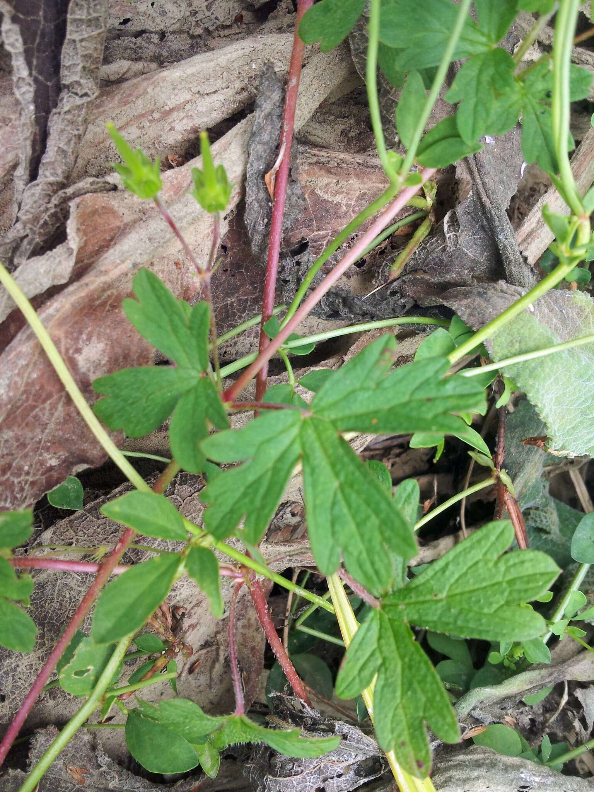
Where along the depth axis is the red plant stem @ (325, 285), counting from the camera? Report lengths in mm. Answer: 112 mm
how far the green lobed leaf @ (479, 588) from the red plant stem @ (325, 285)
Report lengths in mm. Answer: 50 mm
